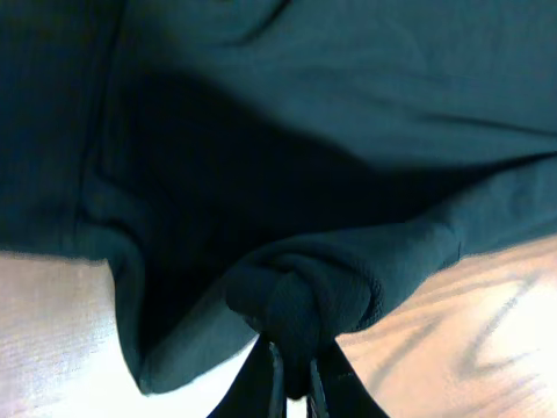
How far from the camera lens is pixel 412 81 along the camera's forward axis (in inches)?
10.68

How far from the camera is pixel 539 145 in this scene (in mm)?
311

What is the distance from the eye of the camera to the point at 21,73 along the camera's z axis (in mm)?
188

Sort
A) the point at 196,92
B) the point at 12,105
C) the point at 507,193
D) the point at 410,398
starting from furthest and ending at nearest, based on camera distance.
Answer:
the point at 507,193, the point at 410,398, the point at 196,92, the point at 12,105

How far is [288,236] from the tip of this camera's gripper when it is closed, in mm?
135

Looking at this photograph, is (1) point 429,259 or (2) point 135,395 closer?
(2) point 135,395

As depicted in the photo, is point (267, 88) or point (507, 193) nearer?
point (267, 88)

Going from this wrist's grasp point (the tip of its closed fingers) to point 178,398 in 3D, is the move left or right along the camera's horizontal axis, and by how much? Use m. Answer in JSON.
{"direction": "left", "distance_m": 0.058}

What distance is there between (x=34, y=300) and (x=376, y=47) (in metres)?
0.256

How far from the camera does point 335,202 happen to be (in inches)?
9.68

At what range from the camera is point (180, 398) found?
0.206 meters

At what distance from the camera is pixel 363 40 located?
0.258m

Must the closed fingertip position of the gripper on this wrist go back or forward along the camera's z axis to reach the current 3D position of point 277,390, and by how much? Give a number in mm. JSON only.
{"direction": "back", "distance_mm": 23}

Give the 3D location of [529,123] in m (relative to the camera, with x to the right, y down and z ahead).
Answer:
(0.217, -0.074, 0.313)

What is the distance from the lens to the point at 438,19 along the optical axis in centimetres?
28.3

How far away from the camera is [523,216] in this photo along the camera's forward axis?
0.956 feet

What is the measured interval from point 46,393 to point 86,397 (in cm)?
1.8

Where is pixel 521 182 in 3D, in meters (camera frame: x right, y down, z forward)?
(0.197, -0.021, 0.294)

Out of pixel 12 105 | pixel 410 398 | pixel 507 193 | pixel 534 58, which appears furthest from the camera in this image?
pixel 534 58

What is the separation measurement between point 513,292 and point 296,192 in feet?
0.677

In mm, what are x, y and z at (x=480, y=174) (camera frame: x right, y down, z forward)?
(159, -27, 288)

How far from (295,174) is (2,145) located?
15.2 centimetres

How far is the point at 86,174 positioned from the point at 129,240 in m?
0.040

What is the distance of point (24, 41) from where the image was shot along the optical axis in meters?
0.188

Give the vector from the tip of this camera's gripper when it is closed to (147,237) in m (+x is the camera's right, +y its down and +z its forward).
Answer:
(-0.073, -0.019, 0.110)

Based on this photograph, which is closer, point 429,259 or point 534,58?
point 429,259
